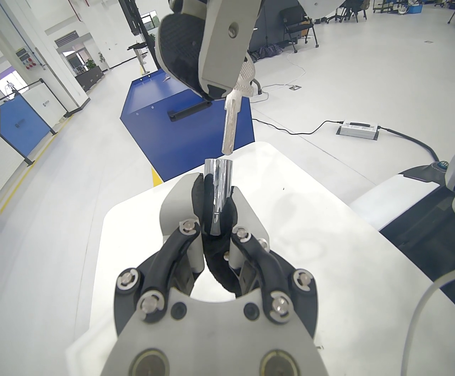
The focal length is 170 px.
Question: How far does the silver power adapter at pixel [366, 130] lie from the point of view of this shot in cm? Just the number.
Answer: 126.9

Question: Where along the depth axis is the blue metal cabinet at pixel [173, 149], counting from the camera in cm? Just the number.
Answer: 59.7

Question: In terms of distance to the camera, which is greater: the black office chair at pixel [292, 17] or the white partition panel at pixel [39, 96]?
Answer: white partition panel

